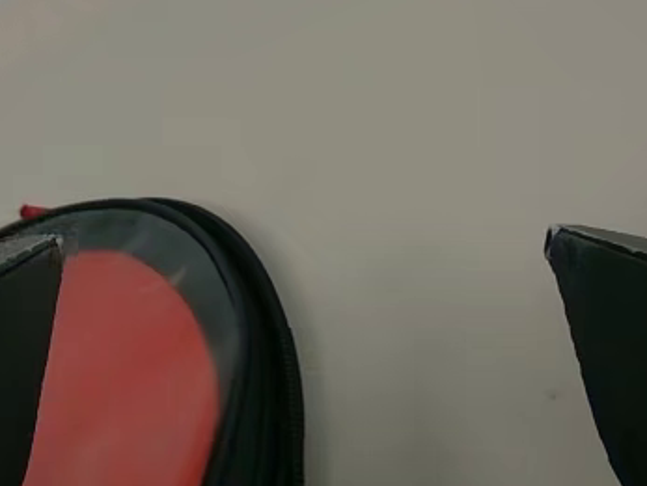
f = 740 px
Input: what is distance of pixel (302,38) to the camera
Answer in centimeters. Round it.
Output: 29 cm.
Input: What's the depth of pixel (308,257) in this frame, in centimeters? Round it.
Output: 22 cm.
Input: What's the depth to pixel (618,416), in centimeters? Round it.
Output: 9 cm.
